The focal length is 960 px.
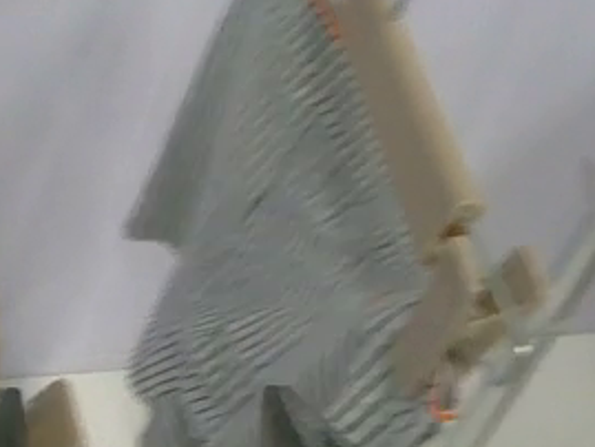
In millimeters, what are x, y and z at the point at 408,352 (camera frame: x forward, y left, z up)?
(321, -35, -43)

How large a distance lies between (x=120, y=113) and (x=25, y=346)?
0.23 m

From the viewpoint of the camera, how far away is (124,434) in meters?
0.75

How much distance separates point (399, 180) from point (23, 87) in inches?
13.09

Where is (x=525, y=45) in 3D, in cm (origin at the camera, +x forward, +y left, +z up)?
(71.9, -15.8, 12.5)

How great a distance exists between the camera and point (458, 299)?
29.7 centimetres

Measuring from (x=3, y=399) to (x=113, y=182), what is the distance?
1.783ft

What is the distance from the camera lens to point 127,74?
609 millimetres

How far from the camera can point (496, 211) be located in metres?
0.83

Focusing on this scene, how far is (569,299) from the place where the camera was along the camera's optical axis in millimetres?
580

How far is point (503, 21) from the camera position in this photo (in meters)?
0.69

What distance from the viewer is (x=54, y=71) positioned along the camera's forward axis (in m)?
0.59

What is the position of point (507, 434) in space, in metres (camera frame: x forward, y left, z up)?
(0.872, -0.182, -0.188)

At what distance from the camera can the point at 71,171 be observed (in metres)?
0.65

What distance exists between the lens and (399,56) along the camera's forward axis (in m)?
0.35
